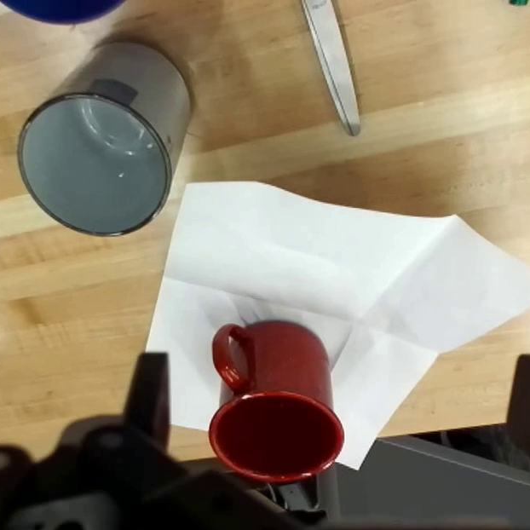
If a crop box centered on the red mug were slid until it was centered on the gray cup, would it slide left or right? left
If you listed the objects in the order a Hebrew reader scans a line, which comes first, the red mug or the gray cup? the red mug
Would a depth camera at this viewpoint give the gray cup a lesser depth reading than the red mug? yes
